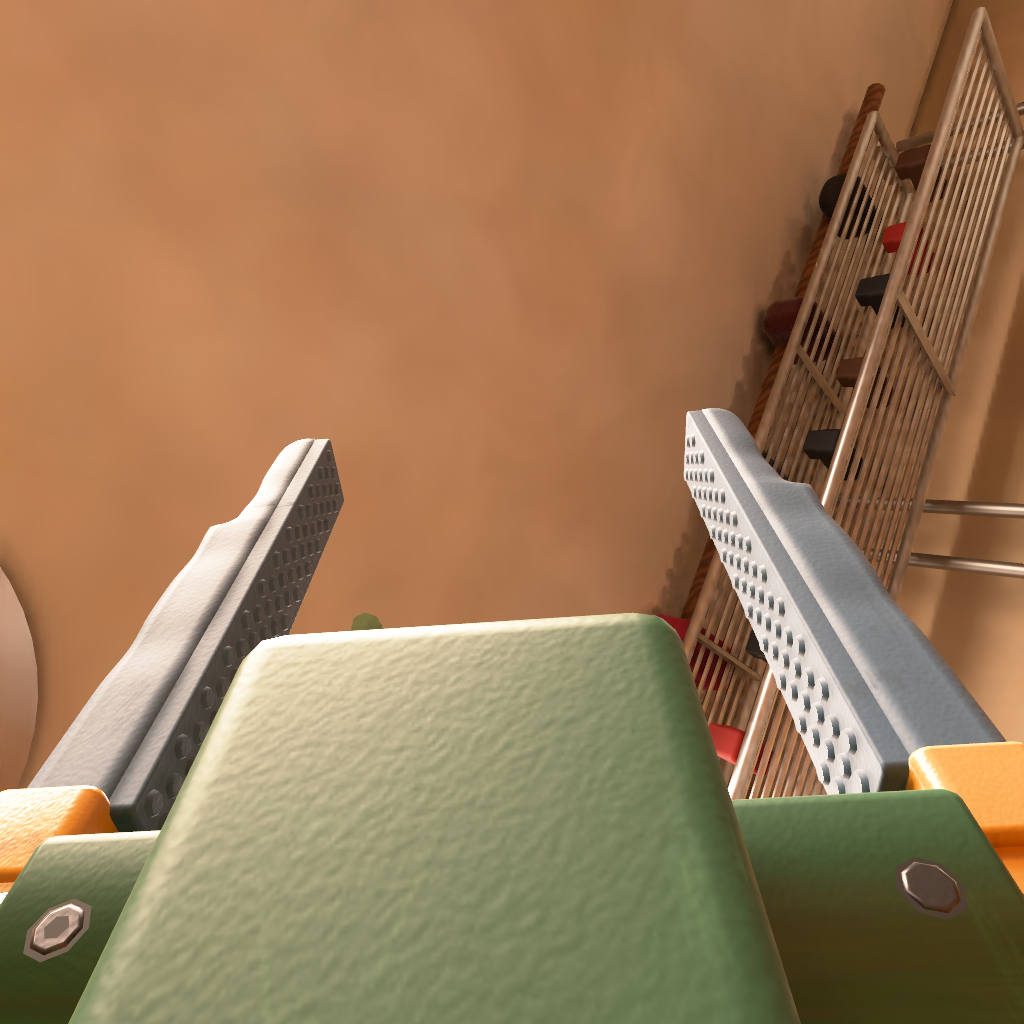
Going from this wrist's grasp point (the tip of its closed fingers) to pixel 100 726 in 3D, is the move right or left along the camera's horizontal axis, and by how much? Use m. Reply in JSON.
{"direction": "left", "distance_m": 0.051}

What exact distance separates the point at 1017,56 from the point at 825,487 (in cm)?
260.0

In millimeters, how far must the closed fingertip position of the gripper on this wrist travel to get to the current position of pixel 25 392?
1296

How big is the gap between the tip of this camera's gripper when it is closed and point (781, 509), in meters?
0.07

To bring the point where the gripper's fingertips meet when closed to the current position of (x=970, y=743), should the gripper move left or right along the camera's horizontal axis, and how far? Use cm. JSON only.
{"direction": "right", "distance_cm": 4.9}

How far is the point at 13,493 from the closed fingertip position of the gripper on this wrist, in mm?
1294

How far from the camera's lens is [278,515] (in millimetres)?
135

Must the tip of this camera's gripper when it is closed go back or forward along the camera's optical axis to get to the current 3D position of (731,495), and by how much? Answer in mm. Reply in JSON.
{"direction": "back", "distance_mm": 39}

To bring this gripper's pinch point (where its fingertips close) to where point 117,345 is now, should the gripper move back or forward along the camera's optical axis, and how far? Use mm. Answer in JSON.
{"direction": "forward", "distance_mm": 1089}

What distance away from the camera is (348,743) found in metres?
0.04

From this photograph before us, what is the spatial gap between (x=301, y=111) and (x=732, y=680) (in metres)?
1.85

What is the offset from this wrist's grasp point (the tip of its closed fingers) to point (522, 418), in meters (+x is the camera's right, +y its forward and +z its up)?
(0.028, 1.696, 0.230)

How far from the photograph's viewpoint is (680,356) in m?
2.27

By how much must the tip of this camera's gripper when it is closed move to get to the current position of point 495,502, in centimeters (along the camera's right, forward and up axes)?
(-4.1, 165.7, 1.1)

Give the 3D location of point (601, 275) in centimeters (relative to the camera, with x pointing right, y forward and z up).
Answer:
(25.1, 201.8, 66.4)

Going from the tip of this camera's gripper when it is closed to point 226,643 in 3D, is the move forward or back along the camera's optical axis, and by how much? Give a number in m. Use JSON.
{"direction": "back", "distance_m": 0.063}

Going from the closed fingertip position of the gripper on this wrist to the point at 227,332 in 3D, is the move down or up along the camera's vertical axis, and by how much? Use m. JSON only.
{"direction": "up", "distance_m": 0.331}

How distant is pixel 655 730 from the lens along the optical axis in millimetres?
41

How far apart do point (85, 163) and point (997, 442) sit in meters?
2.57

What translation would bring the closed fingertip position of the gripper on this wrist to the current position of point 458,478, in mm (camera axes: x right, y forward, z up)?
(-129, 1578, 69)
